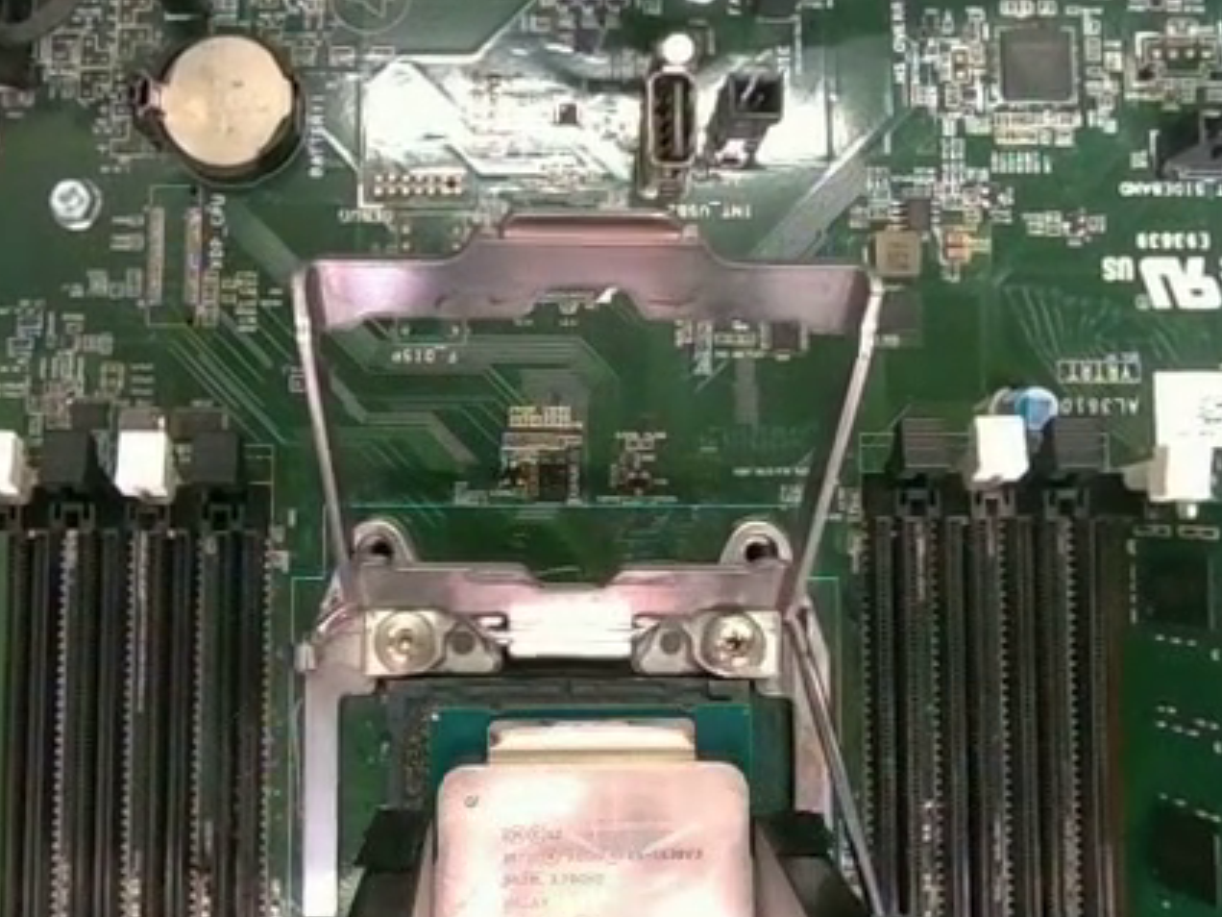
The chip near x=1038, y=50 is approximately 1 centimetre in width.
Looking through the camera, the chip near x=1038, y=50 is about 17 centimetres away.
